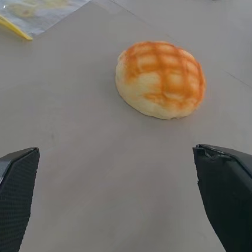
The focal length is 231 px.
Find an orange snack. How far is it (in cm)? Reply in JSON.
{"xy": [160, 79], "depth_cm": 21.5}
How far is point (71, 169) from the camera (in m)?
0.18
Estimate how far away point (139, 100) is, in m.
0.22
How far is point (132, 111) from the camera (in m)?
0.23
